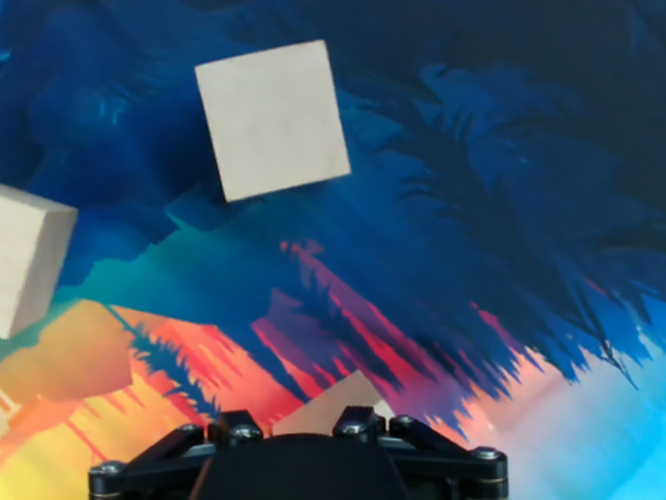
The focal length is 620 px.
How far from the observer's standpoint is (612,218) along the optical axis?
0.373m

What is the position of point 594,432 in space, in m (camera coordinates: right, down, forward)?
(0.155, 0.109, 0.381)

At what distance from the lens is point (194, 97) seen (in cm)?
32.7

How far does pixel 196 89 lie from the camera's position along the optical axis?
1.074 ft

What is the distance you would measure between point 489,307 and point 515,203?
61 millimetres

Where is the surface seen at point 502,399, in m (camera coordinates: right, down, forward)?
(0.099, 0.087, 0.369)

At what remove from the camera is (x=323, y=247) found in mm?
346

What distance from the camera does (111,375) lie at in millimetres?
333

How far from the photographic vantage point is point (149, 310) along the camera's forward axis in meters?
0.333

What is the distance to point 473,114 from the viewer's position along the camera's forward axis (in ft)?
1.163

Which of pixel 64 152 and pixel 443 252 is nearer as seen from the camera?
pixel 64 152

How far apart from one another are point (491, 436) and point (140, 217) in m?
0.235

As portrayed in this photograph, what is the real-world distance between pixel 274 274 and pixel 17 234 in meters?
0.131

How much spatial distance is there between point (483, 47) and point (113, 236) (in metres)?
0.226

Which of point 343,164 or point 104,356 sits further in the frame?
point 104,356

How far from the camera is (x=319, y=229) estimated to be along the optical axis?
34.4 cm

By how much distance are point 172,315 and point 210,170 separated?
8.1 centimetres

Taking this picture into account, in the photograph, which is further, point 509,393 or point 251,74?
point 509,393

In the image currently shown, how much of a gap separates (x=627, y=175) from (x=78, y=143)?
30.6 centimetres

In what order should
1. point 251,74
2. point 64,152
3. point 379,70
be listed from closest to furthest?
point 251,74 < point 64,152 < point 379,70

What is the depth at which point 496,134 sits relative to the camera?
358mm

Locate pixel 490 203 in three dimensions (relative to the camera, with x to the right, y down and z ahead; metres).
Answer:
(0.089, -0.026, 0.360)

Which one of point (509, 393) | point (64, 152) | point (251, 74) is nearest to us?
point (251, 74)
